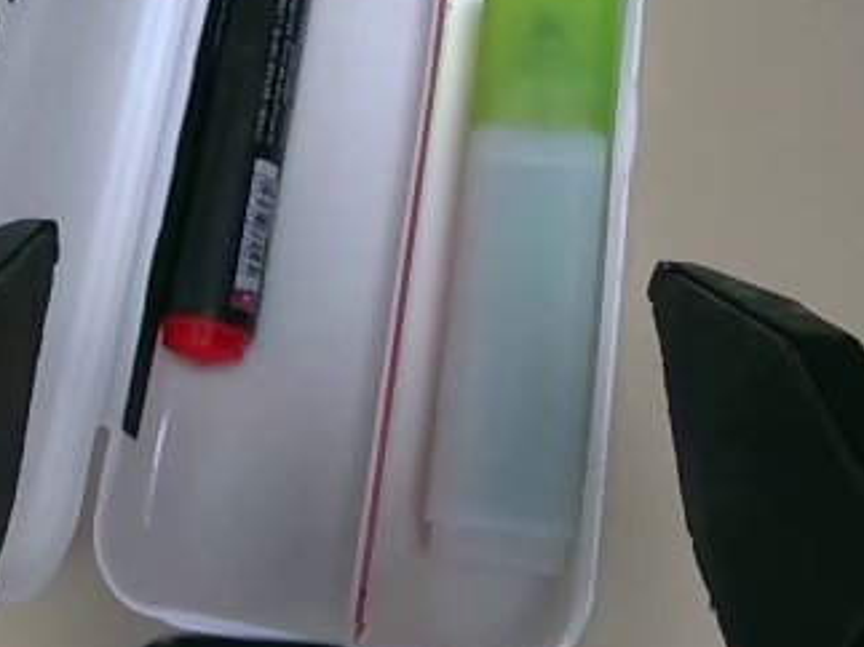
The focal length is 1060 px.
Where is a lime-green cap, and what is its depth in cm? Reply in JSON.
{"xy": [549, 17], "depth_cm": 20.2}
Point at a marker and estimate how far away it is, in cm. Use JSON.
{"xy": [242, 156], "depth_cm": 20.4}
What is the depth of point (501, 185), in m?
0.20
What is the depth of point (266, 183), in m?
0.20
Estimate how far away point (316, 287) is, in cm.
20.4
